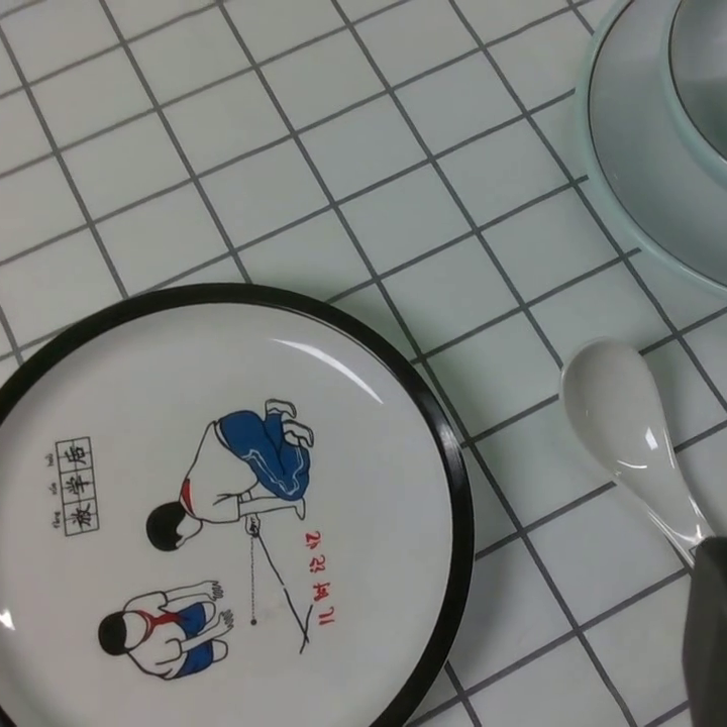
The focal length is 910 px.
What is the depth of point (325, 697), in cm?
31.8
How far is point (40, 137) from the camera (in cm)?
39.9
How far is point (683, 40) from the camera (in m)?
0.367
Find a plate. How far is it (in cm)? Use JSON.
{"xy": [205, 536], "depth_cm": 33.7}
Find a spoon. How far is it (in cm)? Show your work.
Location: (609, 387)
Edge pixels: (589, 343), (660, 529)
Apparent size = √((660 - 589)² + (529 - 343)²) = 199 px
Real size ≈ 7.4 cm
Distance = focal length × real size / apparent size = 910 × 7.4 / 199 = 33.8 cm
